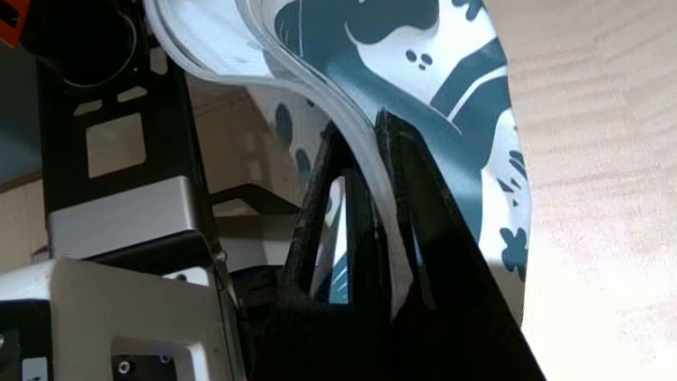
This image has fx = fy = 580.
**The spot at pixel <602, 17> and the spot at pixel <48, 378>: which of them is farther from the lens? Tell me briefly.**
I'd go with the spot at pixel <602, 17>.

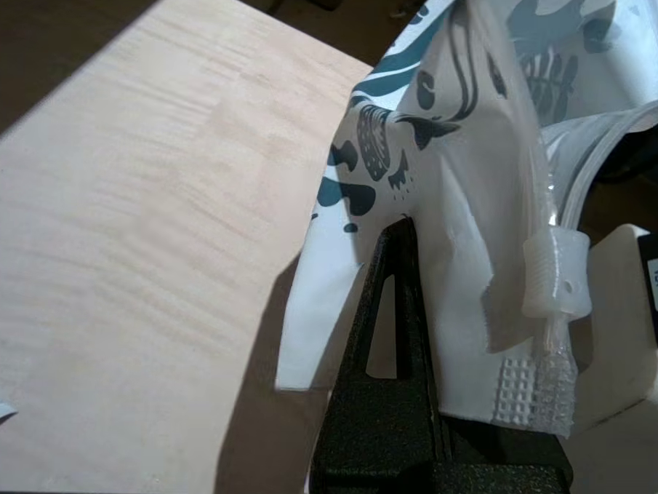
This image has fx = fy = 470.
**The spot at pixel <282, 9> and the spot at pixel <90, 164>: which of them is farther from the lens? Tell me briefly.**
I'd go with the spot at pixel <282, 9>.

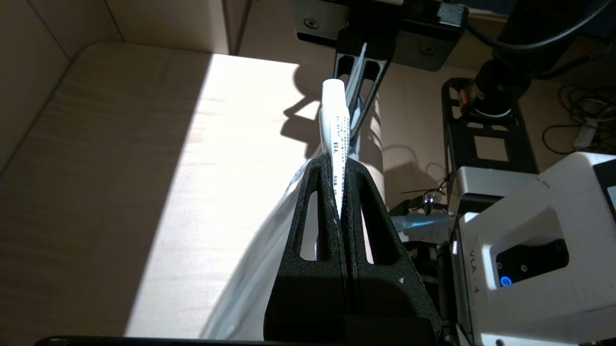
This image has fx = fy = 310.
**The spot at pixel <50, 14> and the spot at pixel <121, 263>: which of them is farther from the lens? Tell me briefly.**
I'd go with the spot at pixel <50, 14>.

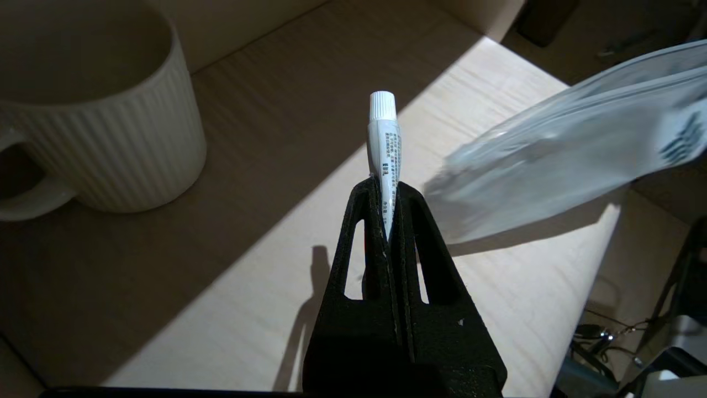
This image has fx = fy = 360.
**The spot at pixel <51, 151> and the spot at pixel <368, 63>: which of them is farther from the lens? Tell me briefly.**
I'd go with the spot at pixel <368, 63>.

